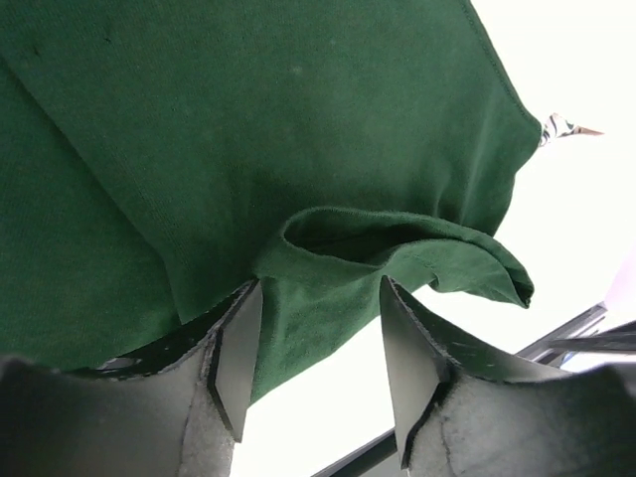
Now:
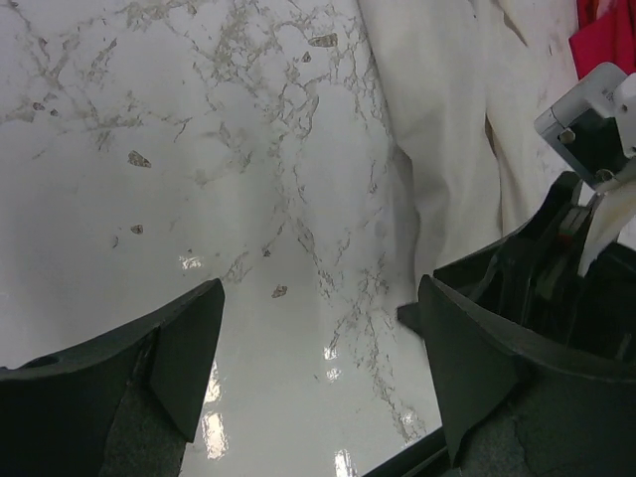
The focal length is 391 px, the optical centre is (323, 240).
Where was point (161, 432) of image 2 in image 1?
on the gripper
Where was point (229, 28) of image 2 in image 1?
out of view
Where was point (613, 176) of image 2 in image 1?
moved
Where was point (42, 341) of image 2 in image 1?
out of view
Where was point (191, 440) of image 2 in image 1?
on the gripper
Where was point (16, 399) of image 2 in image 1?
on the gripper
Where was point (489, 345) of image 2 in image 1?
on the gripper
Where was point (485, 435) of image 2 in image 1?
on the gripper
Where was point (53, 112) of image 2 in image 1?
out of view
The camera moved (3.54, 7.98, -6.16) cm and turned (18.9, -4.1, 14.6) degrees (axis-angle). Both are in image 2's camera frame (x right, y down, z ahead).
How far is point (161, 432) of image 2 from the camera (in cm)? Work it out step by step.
In image 1: it moves with the camera, so can't triangulate
Depth ~ 9.5 cm
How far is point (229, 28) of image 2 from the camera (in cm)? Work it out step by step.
In image 1: out of view, so can't triangulate
Depth ~ 21.9 cm
